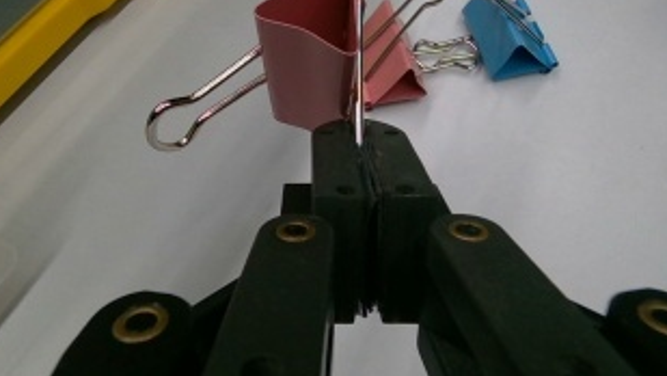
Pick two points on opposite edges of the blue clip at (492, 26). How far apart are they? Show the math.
True size ~ 2.8 cm
Opposite edges: (473, 36), (527, 9)
Size in pixels = sqrt((527 - 473)**2 + (36 - 9)**2) = 60 px
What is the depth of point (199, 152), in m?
0.198
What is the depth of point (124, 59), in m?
0.230
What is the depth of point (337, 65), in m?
0.102
